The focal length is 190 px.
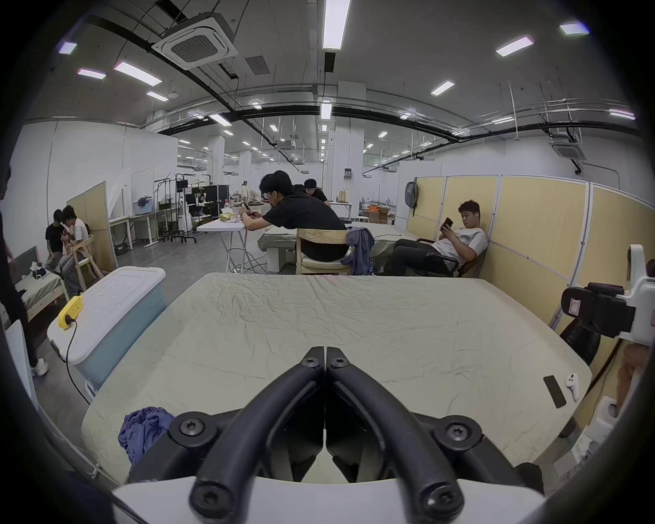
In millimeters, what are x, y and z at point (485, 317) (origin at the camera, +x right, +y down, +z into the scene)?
(786, 273, 736)

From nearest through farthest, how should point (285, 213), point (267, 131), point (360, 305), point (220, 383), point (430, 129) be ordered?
point (220, 383)
point (360, 305)
point (285, 213)
point (430, 129)
point (267, 131)

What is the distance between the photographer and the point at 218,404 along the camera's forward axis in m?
0.358

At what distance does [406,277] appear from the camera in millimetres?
1168

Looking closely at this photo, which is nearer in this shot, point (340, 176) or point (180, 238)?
point (180, 238)

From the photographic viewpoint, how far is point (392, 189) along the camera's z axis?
6.875m

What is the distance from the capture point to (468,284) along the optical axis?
43.39 inches

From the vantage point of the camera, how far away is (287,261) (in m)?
2.528

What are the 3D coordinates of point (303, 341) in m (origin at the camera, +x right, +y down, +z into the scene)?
(-0.084, 0.269, 0.625)

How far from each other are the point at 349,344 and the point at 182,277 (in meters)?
2.359

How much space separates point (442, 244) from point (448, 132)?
6.672 metres

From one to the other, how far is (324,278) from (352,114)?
610.8 centimetres

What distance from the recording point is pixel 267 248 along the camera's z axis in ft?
7.272

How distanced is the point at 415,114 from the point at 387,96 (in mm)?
1227

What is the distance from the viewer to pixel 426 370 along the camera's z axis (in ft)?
1.640

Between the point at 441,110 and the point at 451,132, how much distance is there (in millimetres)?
1108

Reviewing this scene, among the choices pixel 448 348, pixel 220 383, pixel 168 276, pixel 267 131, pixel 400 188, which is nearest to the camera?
pixel 220 383

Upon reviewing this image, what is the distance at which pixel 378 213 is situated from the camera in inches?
250.85

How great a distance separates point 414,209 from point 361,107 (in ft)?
15.475

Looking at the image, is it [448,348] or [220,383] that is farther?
[448,348]

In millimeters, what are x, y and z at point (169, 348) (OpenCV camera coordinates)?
(-550, 296, 481)

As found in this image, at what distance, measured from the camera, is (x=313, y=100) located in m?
4.778

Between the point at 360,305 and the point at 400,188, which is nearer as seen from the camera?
the point at 360,305
